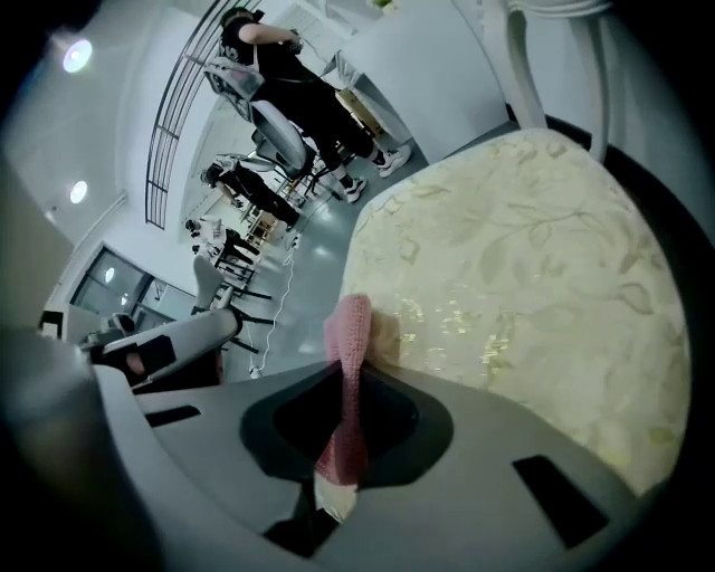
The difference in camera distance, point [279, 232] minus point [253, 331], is 46.5 inches.
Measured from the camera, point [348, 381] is 3.6 inches away.
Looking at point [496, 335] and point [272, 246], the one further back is point [272, 246].
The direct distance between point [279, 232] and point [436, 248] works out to 121.7 inches.
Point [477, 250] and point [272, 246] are 122.0 inches apart.
